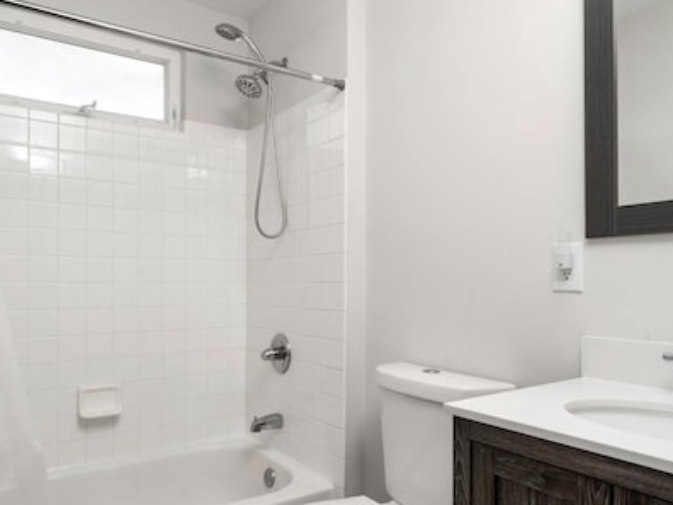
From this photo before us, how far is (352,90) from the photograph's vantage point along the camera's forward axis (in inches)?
79.1

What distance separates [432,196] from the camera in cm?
173

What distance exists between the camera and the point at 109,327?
83.6 inches

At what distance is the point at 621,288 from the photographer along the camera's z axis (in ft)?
4.06

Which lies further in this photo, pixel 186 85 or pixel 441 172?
pixel 186 85

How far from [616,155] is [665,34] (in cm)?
27

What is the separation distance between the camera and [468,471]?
1000mm

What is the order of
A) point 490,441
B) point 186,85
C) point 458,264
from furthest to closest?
point 186,85 > point 458,264 > point 490,441

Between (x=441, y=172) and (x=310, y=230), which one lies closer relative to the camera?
(x=441, y=172)

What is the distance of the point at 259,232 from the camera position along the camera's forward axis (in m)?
2.41

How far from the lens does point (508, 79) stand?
1511 mm

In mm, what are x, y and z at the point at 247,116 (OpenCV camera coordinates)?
(-460, -687, 2596)

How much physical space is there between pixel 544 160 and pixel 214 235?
155cm

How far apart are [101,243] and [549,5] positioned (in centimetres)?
183

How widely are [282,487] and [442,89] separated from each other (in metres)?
1.60

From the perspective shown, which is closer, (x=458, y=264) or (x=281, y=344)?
(x=458, y=264)

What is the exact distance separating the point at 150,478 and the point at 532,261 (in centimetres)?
177

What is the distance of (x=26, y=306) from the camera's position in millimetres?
1940

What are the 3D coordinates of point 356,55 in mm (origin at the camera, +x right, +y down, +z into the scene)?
(70, -758, 2018)

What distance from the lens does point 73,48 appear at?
2.20 metres

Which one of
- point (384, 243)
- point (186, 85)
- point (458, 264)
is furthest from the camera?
point (186, 85)

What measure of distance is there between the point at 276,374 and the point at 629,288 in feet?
4.87

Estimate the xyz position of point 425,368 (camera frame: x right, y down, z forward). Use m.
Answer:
(0.29, 0.38, 1.64)
